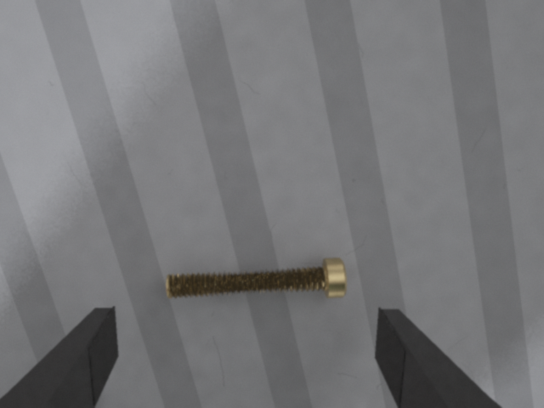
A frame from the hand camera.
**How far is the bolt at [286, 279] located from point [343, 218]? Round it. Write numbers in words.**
one inch

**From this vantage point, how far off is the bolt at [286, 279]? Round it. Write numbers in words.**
six inches

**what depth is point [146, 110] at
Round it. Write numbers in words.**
six inches

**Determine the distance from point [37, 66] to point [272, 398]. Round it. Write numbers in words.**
five inches

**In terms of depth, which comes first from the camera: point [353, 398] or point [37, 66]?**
point [37, 66]

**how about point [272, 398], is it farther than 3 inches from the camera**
yes

